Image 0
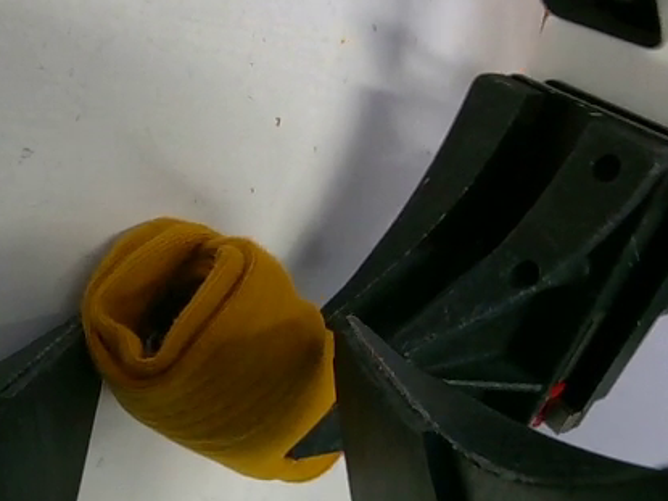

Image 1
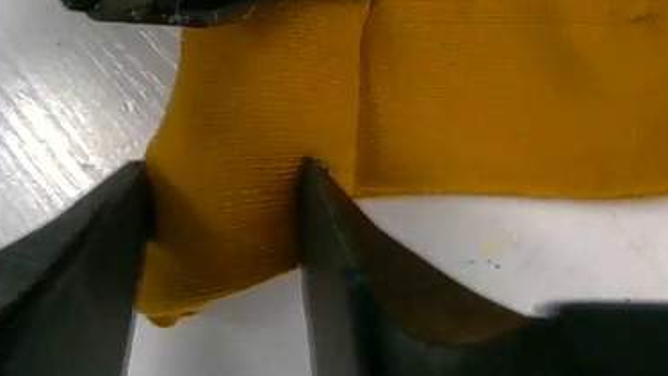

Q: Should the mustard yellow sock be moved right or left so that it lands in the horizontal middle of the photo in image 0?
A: Right
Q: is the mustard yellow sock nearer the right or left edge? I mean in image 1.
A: Right
